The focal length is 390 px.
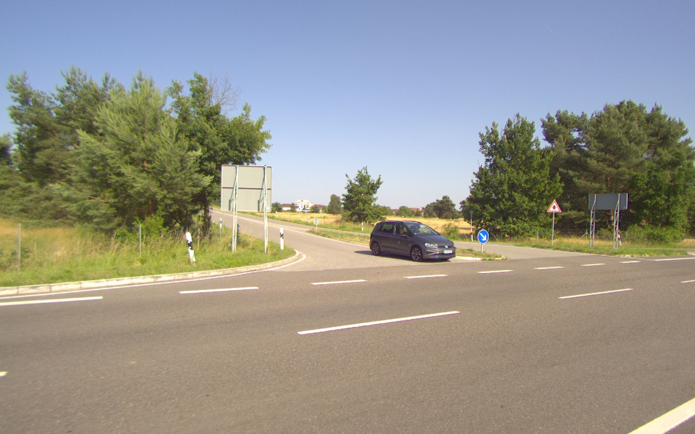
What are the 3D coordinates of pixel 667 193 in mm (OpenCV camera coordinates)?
(28983, -2078, 35489)

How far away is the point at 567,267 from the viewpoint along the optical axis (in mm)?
13408

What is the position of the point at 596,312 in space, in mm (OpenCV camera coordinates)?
(4311, 1583, 6728)

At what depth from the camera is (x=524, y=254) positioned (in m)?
18.2

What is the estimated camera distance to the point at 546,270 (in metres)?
12.7

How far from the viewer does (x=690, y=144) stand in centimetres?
4499

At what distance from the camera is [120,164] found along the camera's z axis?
13.8 m

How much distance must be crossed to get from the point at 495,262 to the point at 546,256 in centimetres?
414

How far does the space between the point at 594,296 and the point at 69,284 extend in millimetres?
10938

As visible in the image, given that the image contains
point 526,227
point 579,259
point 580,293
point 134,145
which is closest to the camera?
point 580,293

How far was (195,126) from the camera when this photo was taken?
18.4 meters

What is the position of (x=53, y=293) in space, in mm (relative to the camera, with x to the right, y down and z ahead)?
(-5616, 1406, 7239)

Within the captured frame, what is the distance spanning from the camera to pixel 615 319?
623cm

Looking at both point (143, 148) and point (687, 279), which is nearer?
point (687, 279)

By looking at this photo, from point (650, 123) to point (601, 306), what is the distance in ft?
156

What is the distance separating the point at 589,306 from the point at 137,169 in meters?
15.4

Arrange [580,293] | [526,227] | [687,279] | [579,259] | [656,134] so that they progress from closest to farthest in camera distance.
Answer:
[580,293] < [687,279] < [579,259] < [526,227] < [656,134]

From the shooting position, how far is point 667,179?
35308 mm

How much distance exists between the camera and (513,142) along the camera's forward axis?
34617mm

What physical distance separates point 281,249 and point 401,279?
751 centimetres

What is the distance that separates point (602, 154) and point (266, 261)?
40952 mm

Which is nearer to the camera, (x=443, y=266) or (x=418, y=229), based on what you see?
(x=443, y=266)

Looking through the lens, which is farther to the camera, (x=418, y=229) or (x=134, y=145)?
(x=418, y=229)
